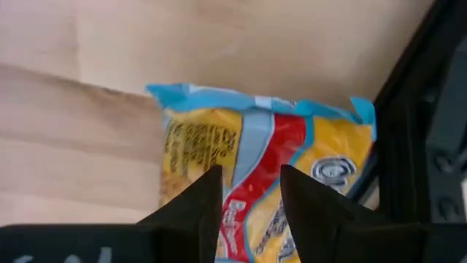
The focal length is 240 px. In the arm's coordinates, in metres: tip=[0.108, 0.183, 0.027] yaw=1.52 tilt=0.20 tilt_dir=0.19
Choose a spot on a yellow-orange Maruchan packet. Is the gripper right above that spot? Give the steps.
Yellow-orange Maruchan packet: at (220, 139)
Going straight down, the gripper lands at: (253, 165)
Gap right in the picture ≈ -0.016 m
Gap up in the picture ≈ 0.014 m
Picture right, in the arm's axes = (cos(yaw), sin(yaw)) = (cos(1.52), sin(1.52)) = (0.051, 0.999)
Picture up, in the arm's axes = (-sin(yaw), cos(yaw)) = (-0.999, 0.051)
Move = gap right × picture right + gap up × picture up = -0.016 × (0.051, 0.999) + 0.014 × (-0.999, 0.051) = (-0.015, -0.015) m
Target = tip + move = (0.108, 0.183) + (-0.015, -0.015) = (0.093, 0.168) m
Length of the move = √((-0.015)² + (-0.015)²) = 0.021 m
Lined up (within 0.02 m)? 0.021 ≥ 0.02, so no
